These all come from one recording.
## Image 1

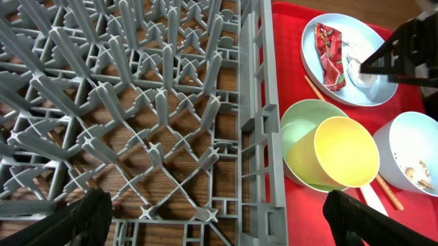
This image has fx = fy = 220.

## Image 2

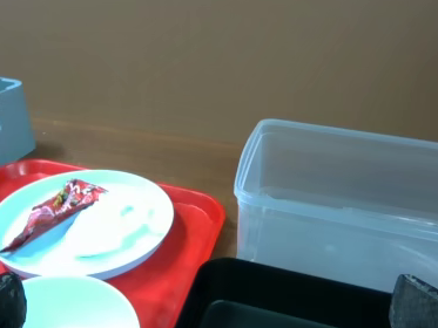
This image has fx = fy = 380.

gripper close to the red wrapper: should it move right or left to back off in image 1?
left

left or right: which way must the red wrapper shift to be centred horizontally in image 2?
right

